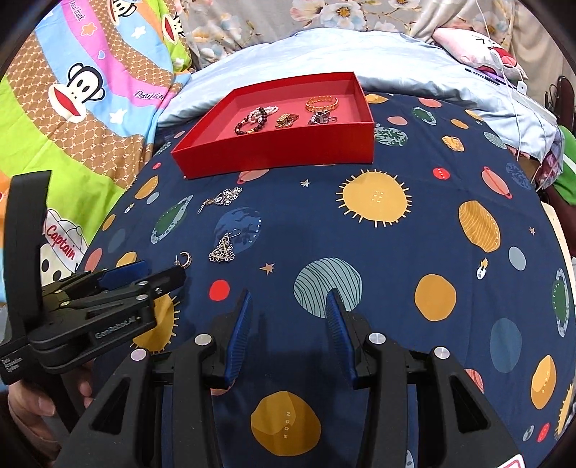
**Question:** Which sits closer to the camera, the spot at (107, 217) or the spot at (358, 337), in this frame?
**Answer:** In this photo, of the spot at (107, 217) and the spot at (358, 337), the one closer to the camera is the spot at (358, 337).

**Question:** Looking at this photo, would you say the spot at (197, 120) is nearer to the camera than the spot at (424, 215)? Reply YES or NO.
**Answer:** NO.

**Question:** The spot at (372, 315) — depth? [mm]
**Answer:** The z-distance from the camera to the spot at (372, 315) is 137mm.

**Question:** Find the depth of the spot at (301, 241). [mm]
**Answer:** By my estimate, the spot at (301, 241) is 183mm from the camera.

**Question:** Let me know the depth of the spot at (259, 296). [mm]
**Answer:** From the viewpoint of this photo, the spot at (259, 296) is 164mm away.

**Question:** distance from the spot at (197, 120) to the spot at (301, 241)? [mm]
**Answer:** The direct distance between the spot at (197, 120) and the spot at (301, 241) works out to 454mm.

